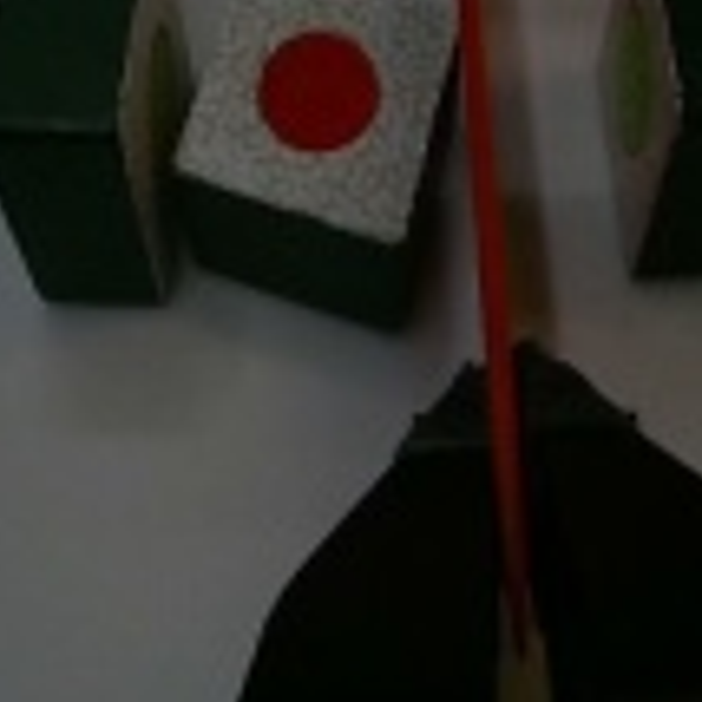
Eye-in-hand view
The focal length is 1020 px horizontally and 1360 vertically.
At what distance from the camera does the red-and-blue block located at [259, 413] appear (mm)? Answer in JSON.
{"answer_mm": null}
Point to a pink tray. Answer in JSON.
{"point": null}
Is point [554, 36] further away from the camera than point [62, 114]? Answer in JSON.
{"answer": true}
